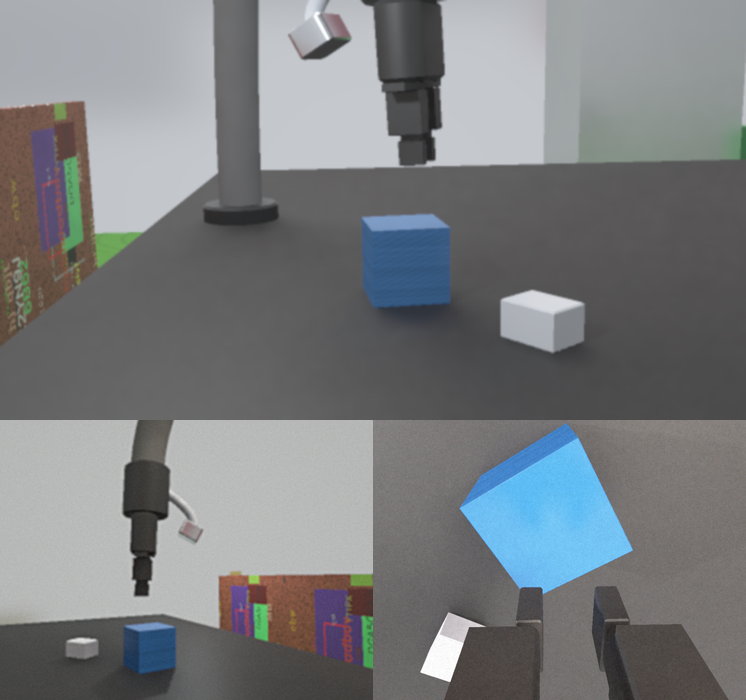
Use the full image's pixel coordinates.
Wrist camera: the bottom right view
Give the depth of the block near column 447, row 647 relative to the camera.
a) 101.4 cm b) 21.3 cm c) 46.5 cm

b

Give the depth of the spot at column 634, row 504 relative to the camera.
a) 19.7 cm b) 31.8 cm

a

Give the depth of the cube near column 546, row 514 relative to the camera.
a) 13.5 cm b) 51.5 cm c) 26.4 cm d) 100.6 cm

a

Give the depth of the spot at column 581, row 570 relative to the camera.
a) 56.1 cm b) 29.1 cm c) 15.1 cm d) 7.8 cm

c

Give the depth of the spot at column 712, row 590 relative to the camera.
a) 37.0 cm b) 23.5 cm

b

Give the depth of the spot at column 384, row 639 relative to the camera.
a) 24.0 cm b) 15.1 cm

a

